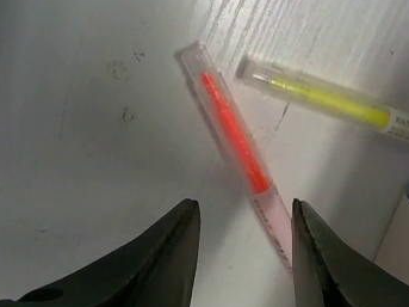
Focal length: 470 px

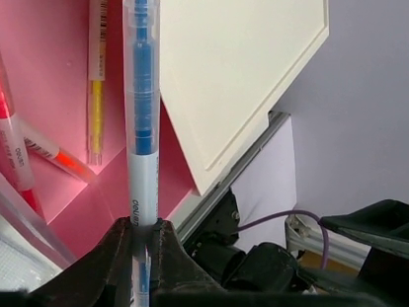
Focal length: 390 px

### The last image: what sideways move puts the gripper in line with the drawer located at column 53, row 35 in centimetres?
left by 5.2 cm

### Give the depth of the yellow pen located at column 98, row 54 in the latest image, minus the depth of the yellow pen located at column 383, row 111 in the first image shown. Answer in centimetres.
5.6 cm

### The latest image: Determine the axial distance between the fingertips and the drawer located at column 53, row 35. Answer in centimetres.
around 11.0 cm

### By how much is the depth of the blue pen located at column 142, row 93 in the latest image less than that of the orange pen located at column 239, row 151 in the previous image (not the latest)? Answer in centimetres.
4.5 cm

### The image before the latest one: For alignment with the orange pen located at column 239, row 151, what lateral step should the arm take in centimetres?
left by 0.2 cm

